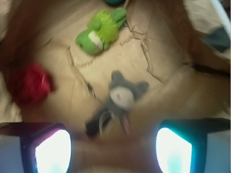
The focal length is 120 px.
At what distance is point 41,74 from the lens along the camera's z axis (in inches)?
6.05
